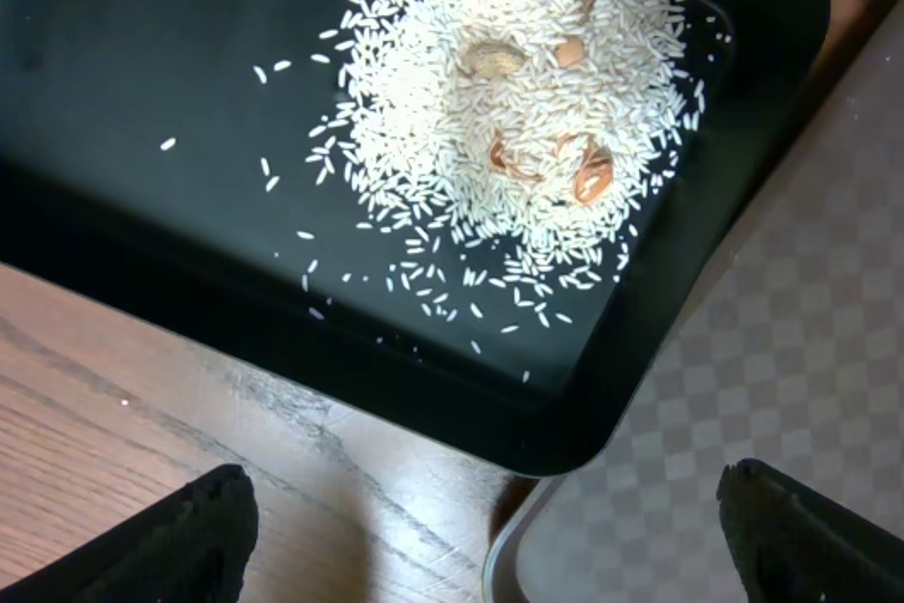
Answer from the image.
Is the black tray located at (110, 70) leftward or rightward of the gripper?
Left, no doubt.
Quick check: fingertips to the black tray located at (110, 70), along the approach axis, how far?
14.0 cm from the fingertips.
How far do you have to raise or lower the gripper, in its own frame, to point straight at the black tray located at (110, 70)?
It's 5.8 cm up.
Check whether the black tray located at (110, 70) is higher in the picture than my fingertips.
Yes.
